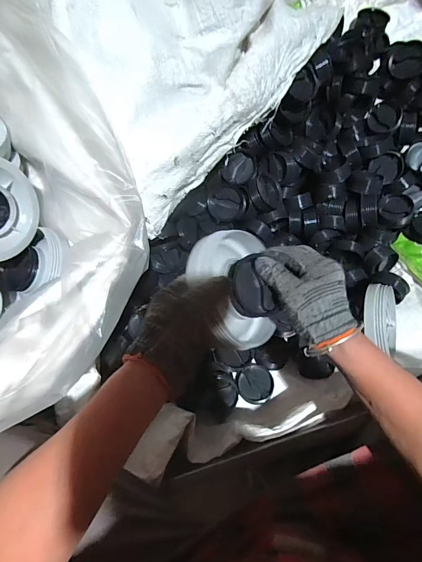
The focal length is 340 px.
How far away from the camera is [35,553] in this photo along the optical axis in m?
0.22

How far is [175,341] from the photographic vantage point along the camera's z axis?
28.9 centimetres

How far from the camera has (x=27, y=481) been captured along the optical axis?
240 millimetres

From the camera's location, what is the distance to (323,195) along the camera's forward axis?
0.67m

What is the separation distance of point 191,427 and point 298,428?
16.0cm

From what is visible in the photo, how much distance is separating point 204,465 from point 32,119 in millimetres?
527

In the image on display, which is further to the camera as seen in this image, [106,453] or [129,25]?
[129,25]

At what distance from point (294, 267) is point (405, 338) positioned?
1.337 feet

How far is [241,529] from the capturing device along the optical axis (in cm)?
34.9

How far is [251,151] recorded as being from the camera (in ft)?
2.11

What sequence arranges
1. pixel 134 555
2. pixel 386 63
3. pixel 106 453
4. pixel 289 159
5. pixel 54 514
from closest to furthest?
1. pixel 54 514
2. pixel 106 453
3. pixel 134 555
4. pixel 289 159
5. pixel 386 63

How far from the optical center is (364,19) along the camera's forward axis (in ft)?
2.38

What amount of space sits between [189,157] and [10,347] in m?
0.36

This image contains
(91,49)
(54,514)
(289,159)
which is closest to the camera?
(54,514)

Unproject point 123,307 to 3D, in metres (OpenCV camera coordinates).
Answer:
(-0.105, 0.032, 0.400)

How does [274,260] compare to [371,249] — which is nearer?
[274,260]

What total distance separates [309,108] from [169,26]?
30.5 cm

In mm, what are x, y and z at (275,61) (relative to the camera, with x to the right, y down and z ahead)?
(104, -356, 542)

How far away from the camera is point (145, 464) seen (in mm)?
443

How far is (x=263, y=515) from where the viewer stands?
0.36 m

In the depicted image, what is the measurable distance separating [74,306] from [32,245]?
0.17 metres

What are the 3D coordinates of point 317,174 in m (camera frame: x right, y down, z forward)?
(0.213, -0.212, 0.669)

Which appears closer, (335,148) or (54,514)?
(54,514)
